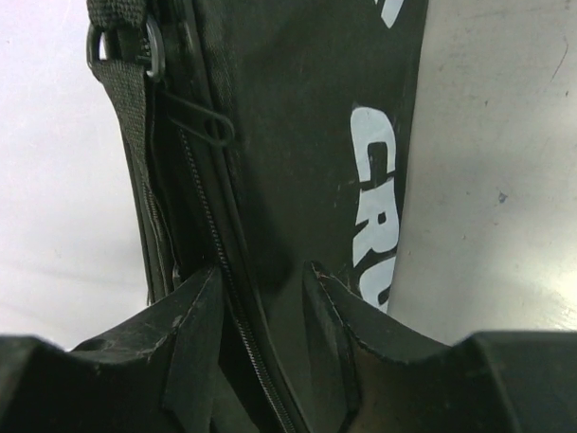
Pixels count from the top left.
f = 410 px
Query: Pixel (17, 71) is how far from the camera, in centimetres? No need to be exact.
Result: 51 cm
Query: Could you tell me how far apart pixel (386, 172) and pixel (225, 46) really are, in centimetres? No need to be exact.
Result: 13 cm
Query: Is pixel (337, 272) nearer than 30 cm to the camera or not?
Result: yes
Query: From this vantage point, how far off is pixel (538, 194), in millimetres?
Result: 205 mm
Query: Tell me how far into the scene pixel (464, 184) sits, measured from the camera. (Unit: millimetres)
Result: 238 mm
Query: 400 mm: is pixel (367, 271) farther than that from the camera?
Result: no
